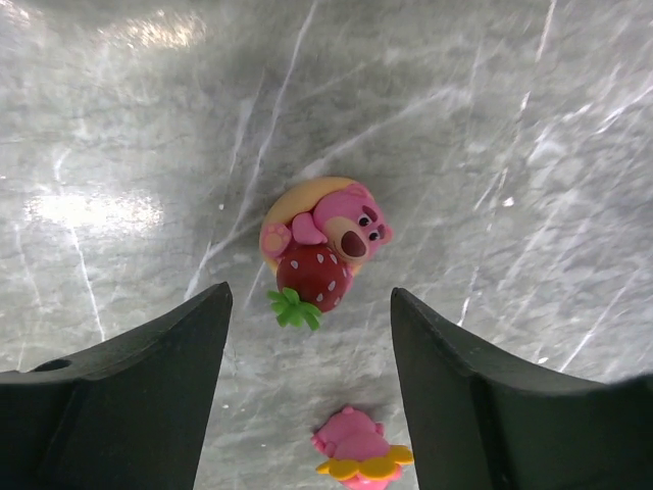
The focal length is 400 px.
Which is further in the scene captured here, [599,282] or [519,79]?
[599,282]

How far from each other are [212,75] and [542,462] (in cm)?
17.4

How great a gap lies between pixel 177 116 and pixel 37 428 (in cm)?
14.7

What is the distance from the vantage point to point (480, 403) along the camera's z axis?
0.209 feet

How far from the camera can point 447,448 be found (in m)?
0.08

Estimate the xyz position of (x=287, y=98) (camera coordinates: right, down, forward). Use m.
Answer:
(-0.017, -0.068, 0.182)

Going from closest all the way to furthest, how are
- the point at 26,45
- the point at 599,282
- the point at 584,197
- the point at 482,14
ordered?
the point at 26,45
the point at 482,14
the point at 584,197
the point at 599,282

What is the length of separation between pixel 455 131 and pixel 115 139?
16.4 centimetres

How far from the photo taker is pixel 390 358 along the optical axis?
26.1cm

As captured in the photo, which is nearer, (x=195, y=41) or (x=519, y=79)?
(x=195, y=41)

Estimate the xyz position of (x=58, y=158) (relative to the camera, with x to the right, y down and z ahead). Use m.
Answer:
(-0.113, -0.038, 0.167)

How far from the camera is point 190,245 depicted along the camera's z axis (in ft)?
0.65

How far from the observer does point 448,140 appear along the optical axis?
0.692ft

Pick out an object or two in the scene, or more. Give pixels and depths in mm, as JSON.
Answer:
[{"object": "pink bear sweet", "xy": [327, 245], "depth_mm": 176}]

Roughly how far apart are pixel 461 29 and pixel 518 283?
162 millimetres

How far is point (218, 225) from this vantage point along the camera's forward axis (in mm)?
197

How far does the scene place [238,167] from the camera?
0.19m

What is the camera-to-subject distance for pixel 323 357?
0.808 feet
